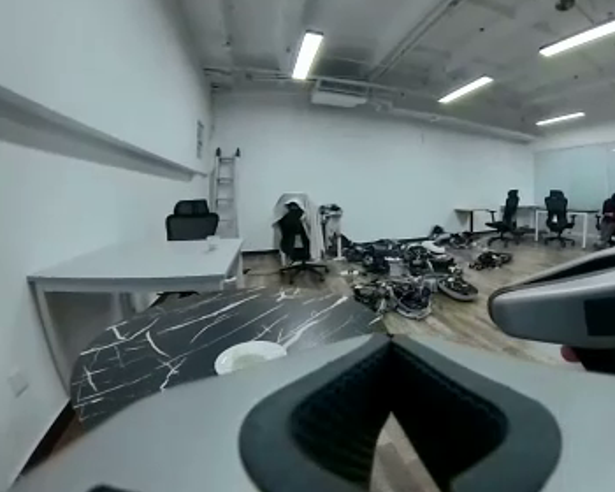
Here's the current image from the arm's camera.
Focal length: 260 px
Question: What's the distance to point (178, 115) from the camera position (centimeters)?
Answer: About 274.6 cm.

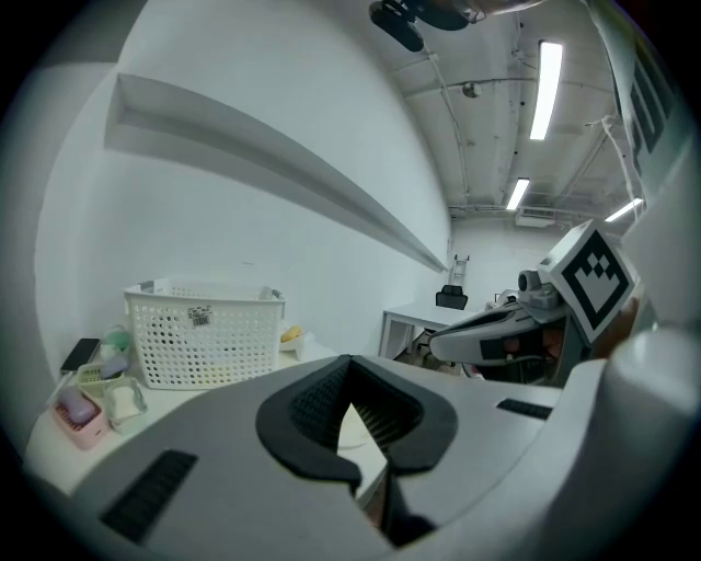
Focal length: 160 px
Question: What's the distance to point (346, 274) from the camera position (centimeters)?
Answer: About 98.1 cm.

